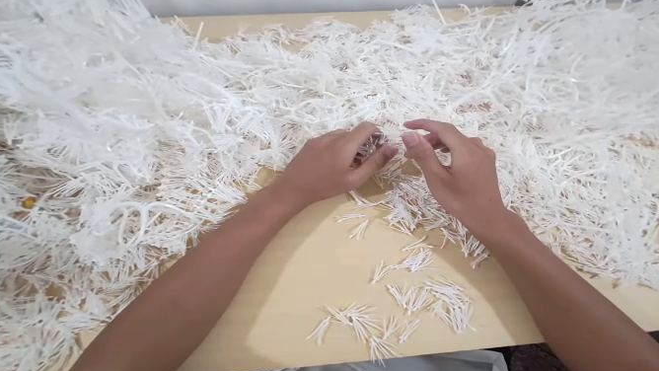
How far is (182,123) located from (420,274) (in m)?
0.290

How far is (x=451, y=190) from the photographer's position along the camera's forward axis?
10.73 inches

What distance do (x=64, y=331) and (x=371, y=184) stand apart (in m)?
0.354

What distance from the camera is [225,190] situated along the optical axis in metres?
0.329

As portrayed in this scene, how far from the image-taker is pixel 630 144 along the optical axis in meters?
0.364

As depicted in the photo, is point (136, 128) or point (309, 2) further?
point (309, 2)

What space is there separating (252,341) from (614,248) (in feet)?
1.274

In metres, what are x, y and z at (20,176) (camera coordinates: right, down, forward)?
(-0.306, -0.011, 0.328)

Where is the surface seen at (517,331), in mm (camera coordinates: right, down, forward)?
(184, 189, 288)

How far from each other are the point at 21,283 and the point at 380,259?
367 millimetres

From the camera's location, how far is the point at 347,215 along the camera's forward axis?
34.1cm

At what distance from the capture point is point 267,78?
0.349m

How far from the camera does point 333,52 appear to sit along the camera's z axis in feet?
1.420

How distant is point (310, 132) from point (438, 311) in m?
0.279

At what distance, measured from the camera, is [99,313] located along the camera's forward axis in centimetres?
30.4

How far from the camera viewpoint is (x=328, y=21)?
0.473m

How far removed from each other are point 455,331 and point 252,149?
1.051 feet

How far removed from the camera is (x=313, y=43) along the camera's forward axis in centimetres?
44.5

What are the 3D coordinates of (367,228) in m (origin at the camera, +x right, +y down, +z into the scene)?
(0.042, 0.062, 0.335)
